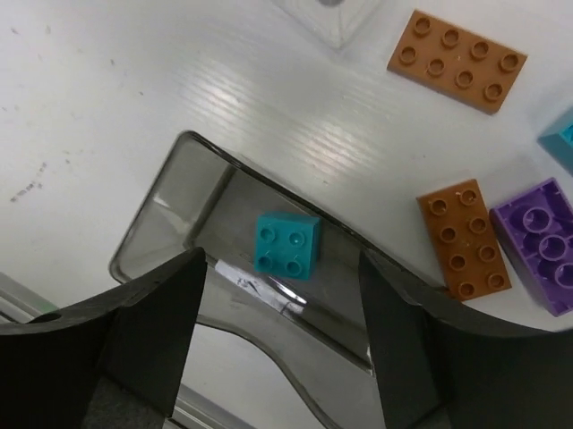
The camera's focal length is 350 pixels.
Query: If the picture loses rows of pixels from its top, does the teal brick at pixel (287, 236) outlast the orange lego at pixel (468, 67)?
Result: yes
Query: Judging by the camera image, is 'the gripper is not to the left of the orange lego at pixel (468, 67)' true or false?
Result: false
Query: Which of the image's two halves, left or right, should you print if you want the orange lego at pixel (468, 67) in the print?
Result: right
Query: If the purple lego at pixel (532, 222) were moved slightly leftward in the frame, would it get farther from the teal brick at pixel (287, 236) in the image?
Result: no
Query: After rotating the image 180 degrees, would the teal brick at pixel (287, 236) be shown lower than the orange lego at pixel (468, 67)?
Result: no
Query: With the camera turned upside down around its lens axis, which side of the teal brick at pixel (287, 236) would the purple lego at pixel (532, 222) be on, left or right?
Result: left
